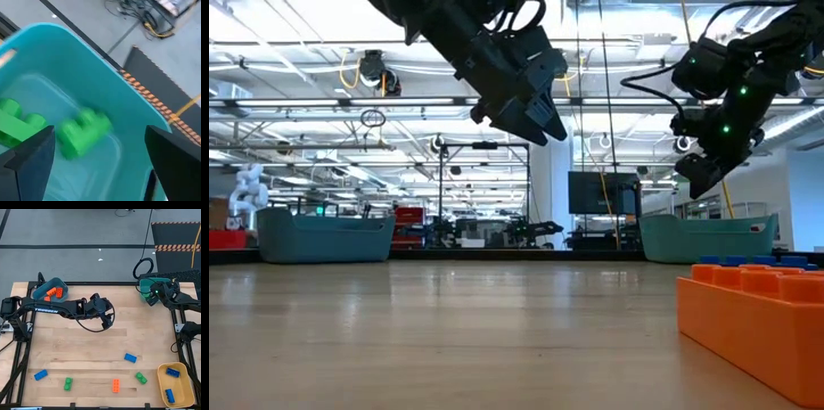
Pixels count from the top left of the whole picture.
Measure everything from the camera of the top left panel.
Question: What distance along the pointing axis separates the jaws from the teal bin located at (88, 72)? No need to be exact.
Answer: About 11cm.

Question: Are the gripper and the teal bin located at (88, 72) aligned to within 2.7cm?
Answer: yes

